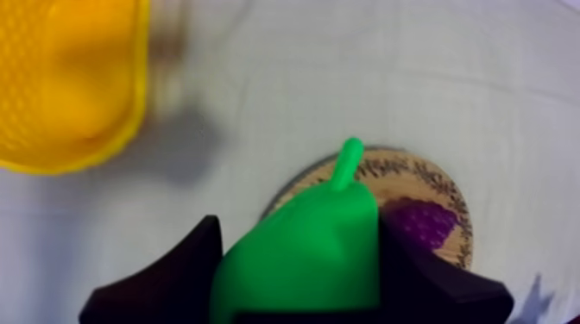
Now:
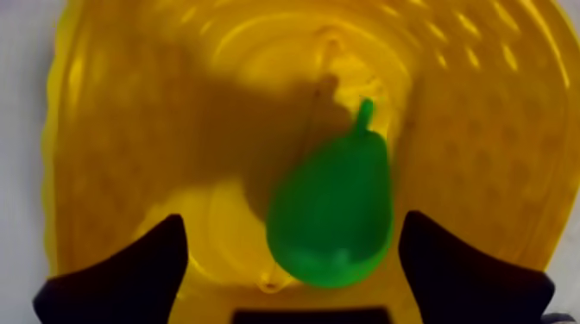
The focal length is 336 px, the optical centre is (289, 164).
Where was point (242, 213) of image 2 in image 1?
[65, 102]
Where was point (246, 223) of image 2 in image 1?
[68, 107]
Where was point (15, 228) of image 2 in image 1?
out of view
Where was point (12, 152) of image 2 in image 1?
out of view
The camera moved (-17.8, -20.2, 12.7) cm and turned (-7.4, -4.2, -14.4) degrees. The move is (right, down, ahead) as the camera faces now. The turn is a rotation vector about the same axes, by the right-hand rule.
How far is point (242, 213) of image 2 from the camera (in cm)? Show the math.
Same point in image 1: (65, 102)
Lens distortion: too large to triangulate
Depth by eye ~ 19.4 cm
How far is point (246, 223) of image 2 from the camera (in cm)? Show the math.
Same point in image 1: (68, 107)
Lens distortion: too large to triangulate
Depth by eye ~ 19.7 cm
